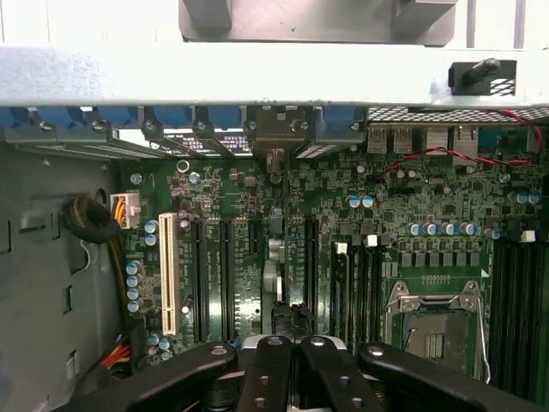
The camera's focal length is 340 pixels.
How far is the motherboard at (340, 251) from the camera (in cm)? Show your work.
True size ≈ 31.2 cm
Edges: (126, 233), (542, 268)
Apparent size = √((542 - 126)² + (268 - 233)²) = 417 px
Depth = focal length · true size / apparent size = 340 · 31.2 / 417 = 25.4 cm
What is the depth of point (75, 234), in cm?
18.1
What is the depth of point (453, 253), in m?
0.25
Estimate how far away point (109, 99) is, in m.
0.09
